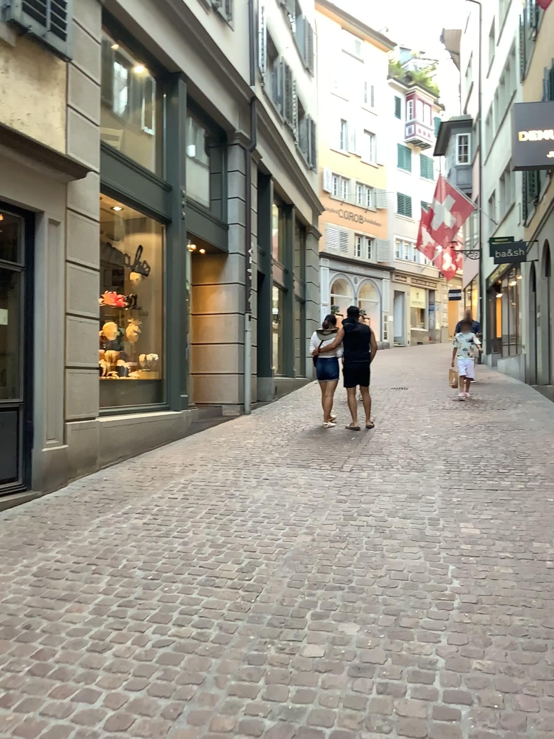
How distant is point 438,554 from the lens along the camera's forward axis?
354cm

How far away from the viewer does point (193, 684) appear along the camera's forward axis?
232cm

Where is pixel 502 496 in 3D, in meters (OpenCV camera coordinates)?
(1.71, 1.02, 4.66)

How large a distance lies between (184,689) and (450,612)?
1.26 meters

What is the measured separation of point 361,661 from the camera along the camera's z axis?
243 centimetres

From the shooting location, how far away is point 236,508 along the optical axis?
4543 mm

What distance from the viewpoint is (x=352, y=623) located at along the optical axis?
274 cm

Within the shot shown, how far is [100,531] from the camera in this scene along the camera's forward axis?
4039 mm

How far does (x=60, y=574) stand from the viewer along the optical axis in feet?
11.0

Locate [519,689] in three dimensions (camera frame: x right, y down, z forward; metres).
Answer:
(0.88, 1.19, 2.23)

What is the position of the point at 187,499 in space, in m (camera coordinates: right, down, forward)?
(-0.68, 1.07, 4.75)

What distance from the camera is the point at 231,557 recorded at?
3.59m

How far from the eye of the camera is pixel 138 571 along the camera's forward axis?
3.38 metres

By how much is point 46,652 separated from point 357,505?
255 centimetres
